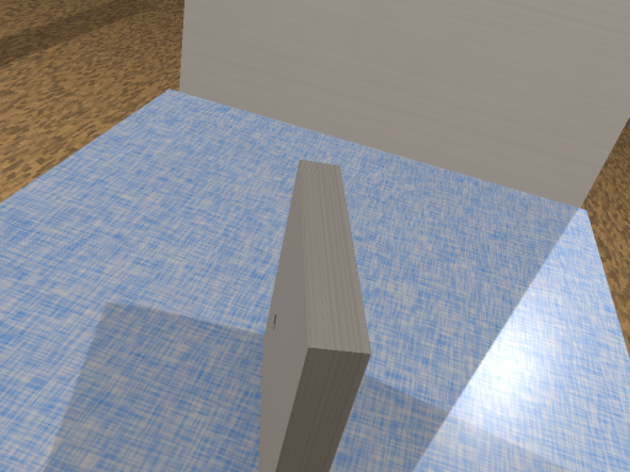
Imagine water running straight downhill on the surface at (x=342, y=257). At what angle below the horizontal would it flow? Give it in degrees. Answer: 0
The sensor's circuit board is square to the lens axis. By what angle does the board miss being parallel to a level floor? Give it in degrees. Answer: 56
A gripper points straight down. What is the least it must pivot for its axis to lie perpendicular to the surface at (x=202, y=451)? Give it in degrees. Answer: 0
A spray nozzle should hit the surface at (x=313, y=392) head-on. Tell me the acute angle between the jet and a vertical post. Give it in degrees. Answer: 90
